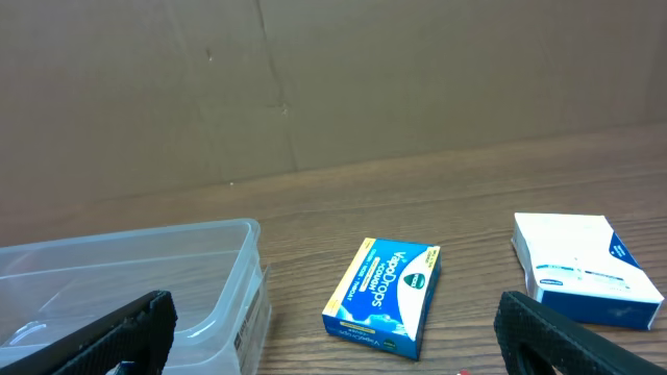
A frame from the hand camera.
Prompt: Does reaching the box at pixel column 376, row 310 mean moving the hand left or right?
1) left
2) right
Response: 2) right

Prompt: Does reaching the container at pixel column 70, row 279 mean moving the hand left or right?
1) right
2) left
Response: 2) left

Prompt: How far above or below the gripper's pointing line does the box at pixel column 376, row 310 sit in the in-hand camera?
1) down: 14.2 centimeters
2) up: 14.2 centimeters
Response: 1) down: 14.2 centimeters

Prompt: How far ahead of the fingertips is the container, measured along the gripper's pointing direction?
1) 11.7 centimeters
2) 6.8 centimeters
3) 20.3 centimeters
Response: 3) 20.3 centimeters

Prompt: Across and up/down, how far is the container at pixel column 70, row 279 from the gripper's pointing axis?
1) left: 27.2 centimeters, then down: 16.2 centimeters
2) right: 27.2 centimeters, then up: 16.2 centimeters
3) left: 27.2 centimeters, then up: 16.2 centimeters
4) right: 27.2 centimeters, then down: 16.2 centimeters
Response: 1) left: 27.2 centimeters, then down: 16.2 centimeters

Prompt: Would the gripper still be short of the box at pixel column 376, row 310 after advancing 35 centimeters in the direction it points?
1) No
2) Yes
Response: 1) No

